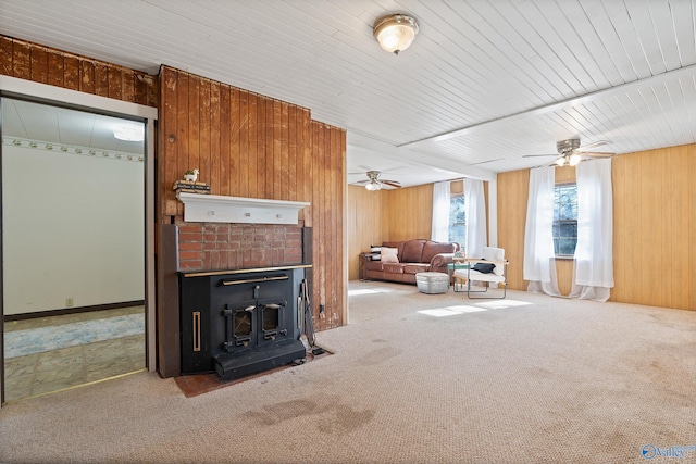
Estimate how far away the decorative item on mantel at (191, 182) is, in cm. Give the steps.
Edges: (172, 186), (210, 186)
Actual size ≈ 30.3 cm
Size in pixels = 210 − 172 = 38 px
Focal length ≈ 330 px
Distance = focal length × actual size / size in pixels = 330 × 30.3 / 38 = 263.1 cm
